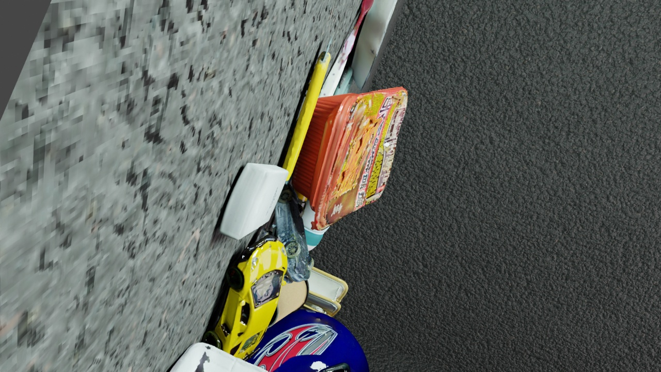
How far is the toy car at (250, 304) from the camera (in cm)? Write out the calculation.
Endpoints: (272, 236), (230, 354)
True size ≈ 13.0 cm
Apparent size = sqrt((272 - 230)^2 + (354 - 236)^2) = 125 px
Focal length ≈ 470 px
Distance from the camera = focal length * true size / apparent size = 470 * 13.0 / 125 = 48.9 cm
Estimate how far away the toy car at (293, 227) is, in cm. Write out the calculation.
Endpoints: (285, 184), (303, 280)
True size ≈ 11.5 cm
Apparent size = sqrt((303 - 285)^2 + (280 - 184)^2) = 98 px
Distance from the camera = focal length * true size / apparent size = 470 * 11.5 / 98 = 55.2 cm
